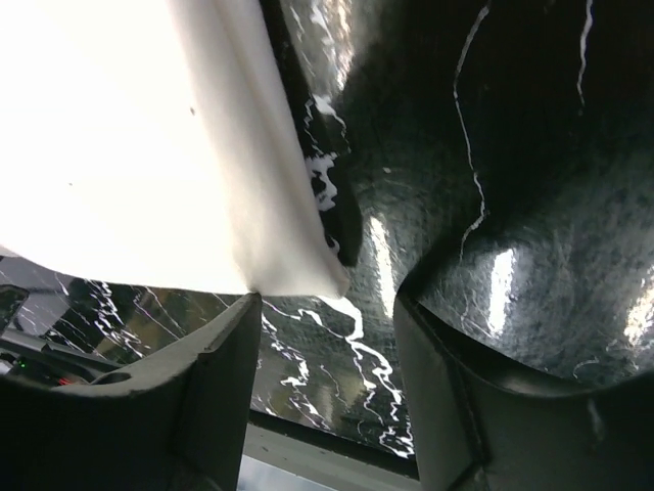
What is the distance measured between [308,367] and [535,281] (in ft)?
0.466

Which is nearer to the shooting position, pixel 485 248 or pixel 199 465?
pixel 199 465

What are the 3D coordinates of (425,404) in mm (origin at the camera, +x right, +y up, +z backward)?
(24, -39, -101)

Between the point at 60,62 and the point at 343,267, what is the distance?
10.6 centimetres

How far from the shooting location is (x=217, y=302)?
207 mm

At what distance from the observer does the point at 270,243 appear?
0.135 metres

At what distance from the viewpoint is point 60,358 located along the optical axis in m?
0.464

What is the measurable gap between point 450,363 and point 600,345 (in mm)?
77

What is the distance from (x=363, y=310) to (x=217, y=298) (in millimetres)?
82

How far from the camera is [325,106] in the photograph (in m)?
0.102

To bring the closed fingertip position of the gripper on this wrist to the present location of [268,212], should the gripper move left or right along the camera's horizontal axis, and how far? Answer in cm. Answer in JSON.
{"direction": "left", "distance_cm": 1.8}

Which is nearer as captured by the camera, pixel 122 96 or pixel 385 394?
pixel 122 96

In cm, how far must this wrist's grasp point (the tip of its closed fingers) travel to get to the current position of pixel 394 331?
2.9

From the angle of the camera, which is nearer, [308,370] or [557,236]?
[557,236]

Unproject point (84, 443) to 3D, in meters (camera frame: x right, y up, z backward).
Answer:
(-0.030, -0.024, -0.048)

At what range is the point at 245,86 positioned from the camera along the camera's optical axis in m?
0.097

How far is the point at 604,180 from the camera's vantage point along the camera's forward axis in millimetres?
90

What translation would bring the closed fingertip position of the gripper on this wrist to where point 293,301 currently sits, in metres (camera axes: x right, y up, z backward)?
(-0.015, -0.003, -0.029)

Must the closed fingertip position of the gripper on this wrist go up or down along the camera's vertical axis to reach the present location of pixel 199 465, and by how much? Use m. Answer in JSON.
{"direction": "down", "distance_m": 0.024}

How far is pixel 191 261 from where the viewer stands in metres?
0.163

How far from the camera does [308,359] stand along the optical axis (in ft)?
0.714

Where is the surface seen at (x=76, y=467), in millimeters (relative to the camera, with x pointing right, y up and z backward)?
(-30, -26, -47)

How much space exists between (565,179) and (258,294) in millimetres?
107

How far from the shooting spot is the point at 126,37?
3.85 inches

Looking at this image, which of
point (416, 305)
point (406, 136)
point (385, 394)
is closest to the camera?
point (406, 136)

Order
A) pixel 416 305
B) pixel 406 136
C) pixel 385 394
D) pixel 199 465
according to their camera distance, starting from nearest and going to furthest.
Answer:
pixel 199 465 < pixel 406 136 < pixel 416 305 < pixel 385 394
